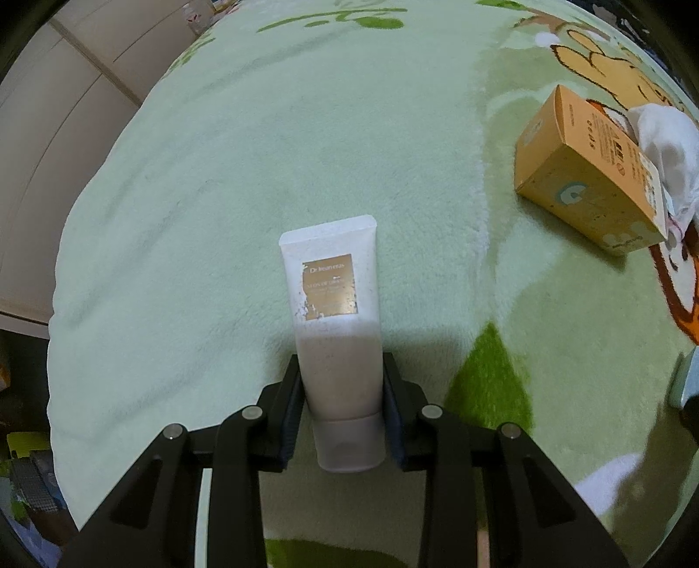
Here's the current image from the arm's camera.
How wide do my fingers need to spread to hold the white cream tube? 3.1 centimetres
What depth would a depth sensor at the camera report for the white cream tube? 9.5 centimetres
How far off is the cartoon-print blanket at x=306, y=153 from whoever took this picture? 11.7 centimetres
